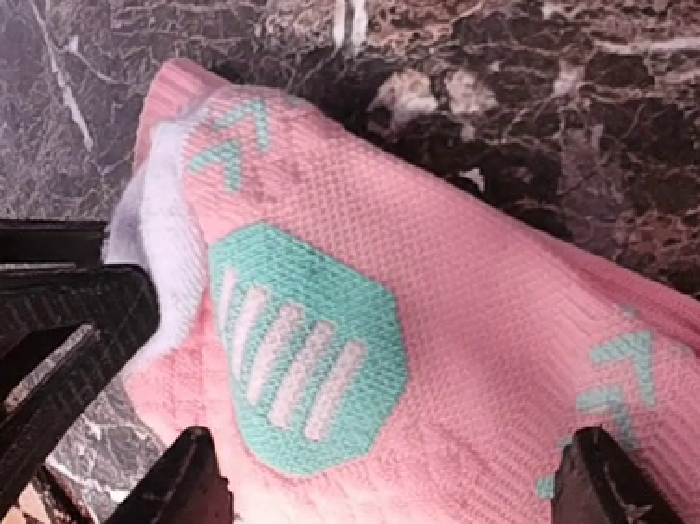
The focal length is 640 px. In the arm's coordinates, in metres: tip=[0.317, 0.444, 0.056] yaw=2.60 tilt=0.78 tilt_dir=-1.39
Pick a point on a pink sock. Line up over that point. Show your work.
Pink sock: pixel (390, 353)
Spot straight below the gripper: (481, 418)
Offset right in the picture ≈ -0.017 m
Offset up in the picture ≈ 0.009 m
Picture right, in the arm's axes = (cos(yaw), sin(yaw)) = (cos(2.60), sin(2.60)) = (-0.857, 0.516)
Picture up, in the arm's axes = (-sin(yaw), cos(yaw)) = (-0.516, -0.857)
Move = offset right × picture right + offset up × picture up = -0.017 × (-0.857, 0.516) + 0.009 × (-0.516, -0.857) = (0.010, -0.016) m
New position = tip + move = (0.317, 0.444) + (0.010, -0.016) = (0.327, 0.428) m
Distance to move = √(0.010² + (-0.016)²) = 0.019 m
Lined up to begin with (within 0.02 m)? 0.019 < 0.02, so yes
